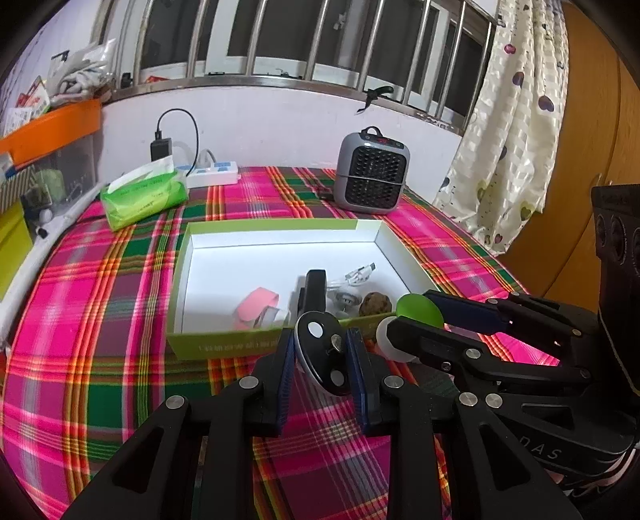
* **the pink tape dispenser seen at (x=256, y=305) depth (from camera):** 0.186 metres
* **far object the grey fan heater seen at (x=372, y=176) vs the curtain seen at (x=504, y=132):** the curtain
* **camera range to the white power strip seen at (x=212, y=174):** 0.396 metres
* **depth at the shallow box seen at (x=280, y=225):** 0.274 metres
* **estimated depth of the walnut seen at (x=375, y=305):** 0.208 metres
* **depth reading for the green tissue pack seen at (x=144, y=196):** 0.281 metres
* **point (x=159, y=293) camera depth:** 0.204 metres
